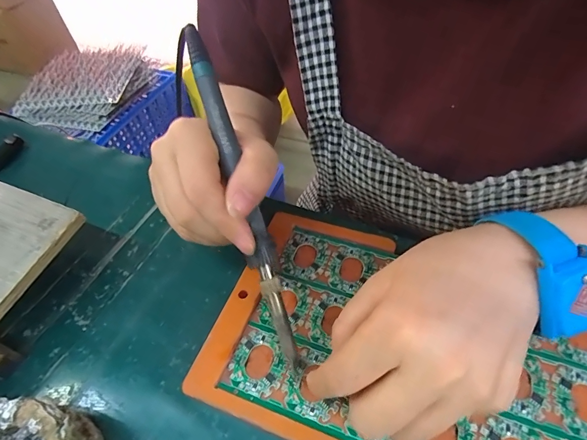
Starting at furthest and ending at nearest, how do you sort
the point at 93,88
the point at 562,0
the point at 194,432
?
the point at 93,88
the point at 194,432
the point at 562,0

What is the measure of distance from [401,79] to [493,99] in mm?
51

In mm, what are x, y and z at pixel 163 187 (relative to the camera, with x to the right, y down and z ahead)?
(-75, -18, 202)

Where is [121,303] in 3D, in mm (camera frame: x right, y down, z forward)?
(-121, 59, 249)

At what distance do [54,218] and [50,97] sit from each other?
3.162 feet

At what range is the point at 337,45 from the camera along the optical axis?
0.221 meters

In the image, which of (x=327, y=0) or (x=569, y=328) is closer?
(x=569, y=328)

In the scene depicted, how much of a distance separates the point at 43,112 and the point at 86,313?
96.3 centimetres

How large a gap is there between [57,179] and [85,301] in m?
0.147

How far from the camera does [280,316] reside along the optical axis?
0.198 meters

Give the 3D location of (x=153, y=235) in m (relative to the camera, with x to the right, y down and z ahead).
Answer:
(-0.114, 0.013, 0.287)

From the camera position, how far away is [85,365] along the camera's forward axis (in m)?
0.221

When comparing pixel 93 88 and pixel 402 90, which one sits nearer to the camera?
pixel 402 90

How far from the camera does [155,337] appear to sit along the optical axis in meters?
0.232

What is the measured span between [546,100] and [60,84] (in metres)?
1.209

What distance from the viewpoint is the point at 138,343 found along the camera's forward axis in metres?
0.230

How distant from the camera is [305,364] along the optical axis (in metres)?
0.206

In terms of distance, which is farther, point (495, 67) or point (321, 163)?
point (321, 163)

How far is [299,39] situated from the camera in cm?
22.3

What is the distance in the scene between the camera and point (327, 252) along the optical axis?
25.4 cm

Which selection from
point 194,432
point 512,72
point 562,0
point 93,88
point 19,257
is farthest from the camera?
point 93,88

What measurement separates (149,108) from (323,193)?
0.951 metres

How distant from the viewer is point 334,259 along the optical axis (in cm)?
25.0
